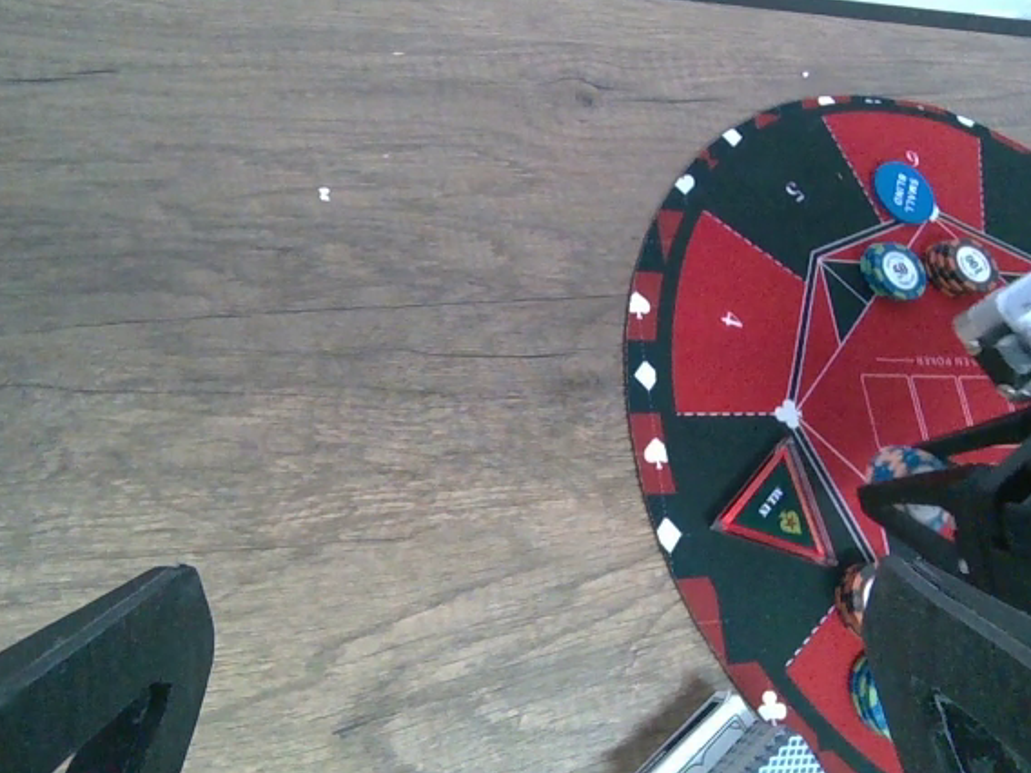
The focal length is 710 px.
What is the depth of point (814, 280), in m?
0.442
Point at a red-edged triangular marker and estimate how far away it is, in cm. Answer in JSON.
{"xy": [774, 512], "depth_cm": 37.4}
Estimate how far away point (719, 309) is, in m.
0.415
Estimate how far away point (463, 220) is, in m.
0.392
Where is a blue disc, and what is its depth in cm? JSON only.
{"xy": [903, 189], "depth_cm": 49.1}
